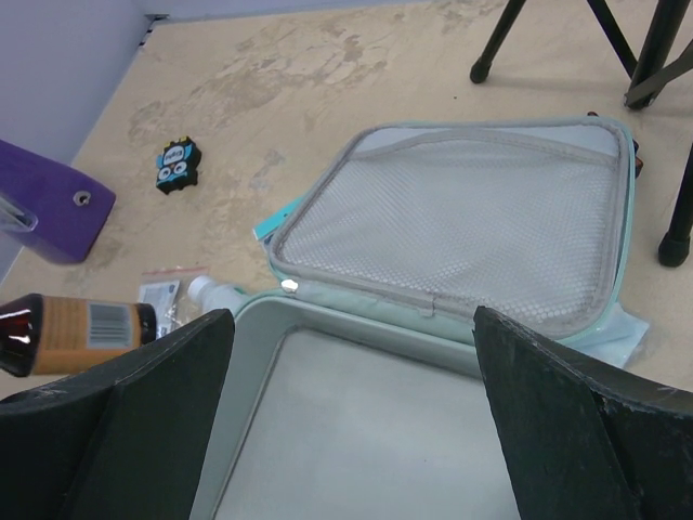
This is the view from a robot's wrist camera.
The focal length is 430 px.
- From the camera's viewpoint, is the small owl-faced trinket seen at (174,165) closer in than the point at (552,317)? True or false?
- False
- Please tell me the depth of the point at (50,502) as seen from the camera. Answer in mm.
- 65 mm
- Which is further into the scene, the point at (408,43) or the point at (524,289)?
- The point at (408,43)
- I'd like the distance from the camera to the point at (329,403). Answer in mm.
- 354 mm
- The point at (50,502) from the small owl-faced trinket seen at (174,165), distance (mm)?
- 516 mm
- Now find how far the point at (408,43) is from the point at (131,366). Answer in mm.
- 513 mm
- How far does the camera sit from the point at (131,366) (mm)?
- 91 mm
